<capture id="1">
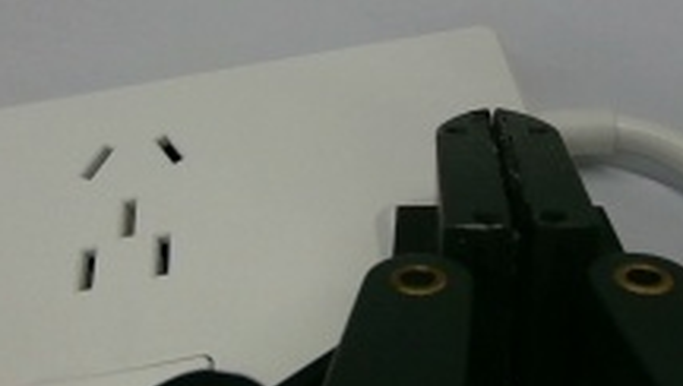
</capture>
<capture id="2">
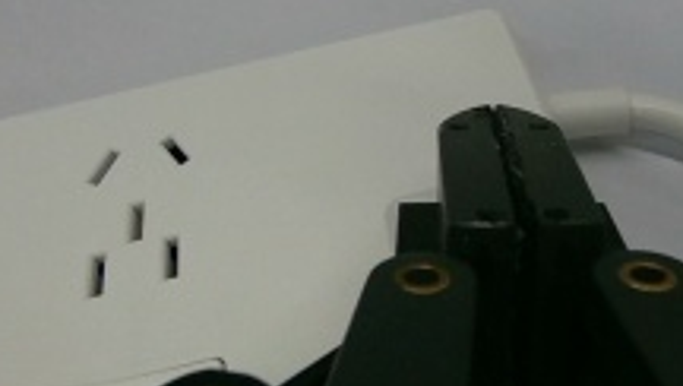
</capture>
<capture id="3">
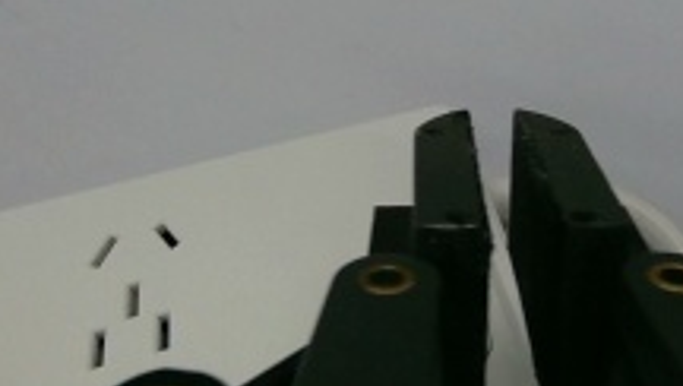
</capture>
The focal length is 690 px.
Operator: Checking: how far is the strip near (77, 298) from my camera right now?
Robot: I'd say 15.2 centimeters.
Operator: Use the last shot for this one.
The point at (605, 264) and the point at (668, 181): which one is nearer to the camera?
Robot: Pretty sure it's the point at (605, 264).
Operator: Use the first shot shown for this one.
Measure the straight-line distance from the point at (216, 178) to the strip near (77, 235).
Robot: It comes to 2.5 centimeters.
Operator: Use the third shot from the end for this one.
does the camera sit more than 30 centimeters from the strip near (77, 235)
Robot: No.
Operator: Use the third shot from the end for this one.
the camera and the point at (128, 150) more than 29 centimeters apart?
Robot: No.
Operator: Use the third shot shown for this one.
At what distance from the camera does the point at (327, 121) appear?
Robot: Close to 20.4 centimeters.
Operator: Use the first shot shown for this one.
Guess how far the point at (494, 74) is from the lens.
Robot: I'd estimate 13.7 centimeters.
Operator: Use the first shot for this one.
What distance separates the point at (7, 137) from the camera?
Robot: Maybe 14.6 centimeters.
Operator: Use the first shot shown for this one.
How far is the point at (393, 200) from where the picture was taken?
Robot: That's 12.3 centimeters.
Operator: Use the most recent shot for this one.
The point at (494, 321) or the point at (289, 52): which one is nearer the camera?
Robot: Should be the point at (494, 321).
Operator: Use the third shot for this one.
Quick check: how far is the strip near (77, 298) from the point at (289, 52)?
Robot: approx 10.8 centimeters
